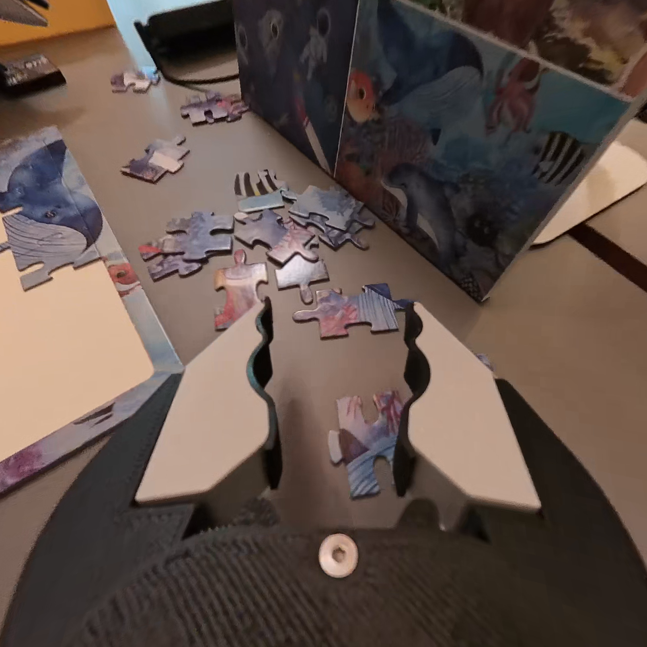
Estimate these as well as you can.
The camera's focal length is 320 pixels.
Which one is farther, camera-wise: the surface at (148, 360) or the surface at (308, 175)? surface at (308, 175)
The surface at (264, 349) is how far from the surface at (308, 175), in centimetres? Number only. 20.9
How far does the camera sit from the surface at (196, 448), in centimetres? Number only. 7.1
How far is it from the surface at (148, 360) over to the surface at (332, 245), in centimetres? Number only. 13.4
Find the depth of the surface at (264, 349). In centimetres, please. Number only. 10.6
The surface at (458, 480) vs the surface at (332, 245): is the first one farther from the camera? No.
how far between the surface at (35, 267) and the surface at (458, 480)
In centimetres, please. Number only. 28.2
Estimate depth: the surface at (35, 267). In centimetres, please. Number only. 22.8
